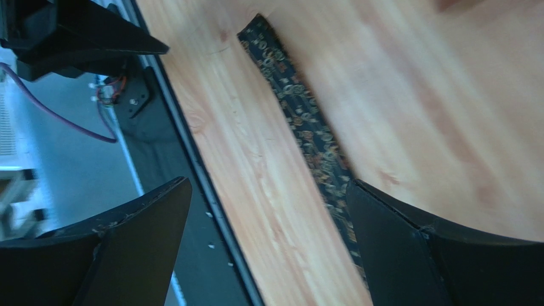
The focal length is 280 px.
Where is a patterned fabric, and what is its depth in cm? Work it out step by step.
Location: (324, 156)
Endpoints: (301, 151), (333, 135)
Apparent span = sqrt((333 - 301)**2 + (151 - 135)**2) = 36 px
Real span ~ 3.9 cm
Depth = focal length * real span / apparent span = 280 * 3.9 / 36 = 30.3 cm
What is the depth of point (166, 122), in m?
0.413
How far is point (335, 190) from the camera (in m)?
0.273
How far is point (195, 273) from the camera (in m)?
0.396
